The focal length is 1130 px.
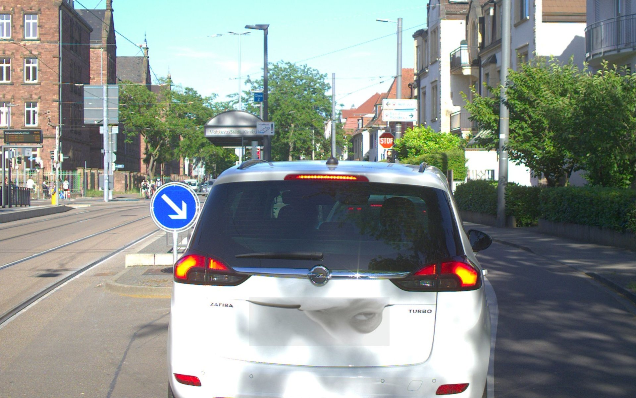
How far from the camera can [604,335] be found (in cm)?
1168

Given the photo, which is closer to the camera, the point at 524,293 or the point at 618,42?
the point at 524,293

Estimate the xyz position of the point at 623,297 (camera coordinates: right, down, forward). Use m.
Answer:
(4.28, 1.41, 15.77)

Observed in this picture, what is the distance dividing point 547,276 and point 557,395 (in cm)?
1058

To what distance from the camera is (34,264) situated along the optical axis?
2015cm

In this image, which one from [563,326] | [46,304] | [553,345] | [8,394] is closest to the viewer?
[8,394]

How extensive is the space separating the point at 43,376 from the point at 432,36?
67.9 metres

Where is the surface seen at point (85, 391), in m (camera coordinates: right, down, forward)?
(-1.68, 1.42, 8.27)

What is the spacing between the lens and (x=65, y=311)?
13.0 metres

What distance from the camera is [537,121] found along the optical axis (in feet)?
114

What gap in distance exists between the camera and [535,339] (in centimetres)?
1131

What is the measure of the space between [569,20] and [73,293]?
38286 millimetres

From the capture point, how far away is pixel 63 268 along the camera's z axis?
19319 mm

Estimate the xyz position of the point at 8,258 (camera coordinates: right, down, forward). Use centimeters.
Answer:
(-589, 120, 2172)

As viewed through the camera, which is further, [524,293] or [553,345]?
[524,293]

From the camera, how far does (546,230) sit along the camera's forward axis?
31.6 meters

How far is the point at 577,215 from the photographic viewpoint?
2826cm

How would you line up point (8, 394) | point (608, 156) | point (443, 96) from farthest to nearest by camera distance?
point (443, 96)
point (608, 156)
point (8, 394)

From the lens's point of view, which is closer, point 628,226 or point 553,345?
point 553,345

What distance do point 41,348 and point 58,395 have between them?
2361 mm

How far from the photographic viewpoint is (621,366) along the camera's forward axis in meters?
9.82

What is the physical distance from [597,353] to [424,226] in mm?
5278

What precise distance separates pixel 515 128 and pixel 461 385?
29.4m
